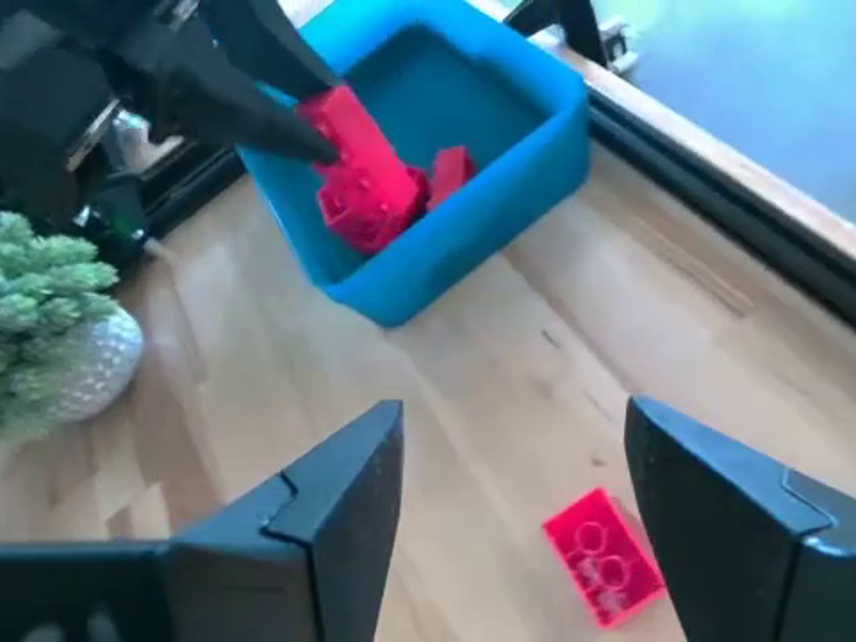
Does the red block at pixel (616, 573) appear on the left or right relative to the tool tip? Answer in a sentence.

With respect to the fingers, the red block at pixel (616, 573) is located on the right.

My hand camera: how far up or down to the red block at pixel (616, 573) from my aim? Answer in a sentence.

The up/down move of the end effector in its own frame that lines it up with the red block at pixel (616, 573) is 12.3 centimeters down.

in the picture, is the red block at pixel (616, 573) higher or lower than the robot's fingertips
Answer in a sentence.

The red block at pixel (616, 573) is lower in the picture.

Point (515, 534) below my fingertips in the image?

Yes.

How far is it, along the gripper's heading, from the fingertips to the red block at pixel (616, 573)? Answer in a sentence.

Along the gripper's pointing direction, the red block at pixel (616, 573) lies ahead of the fingertips by 8.9 centimeters.

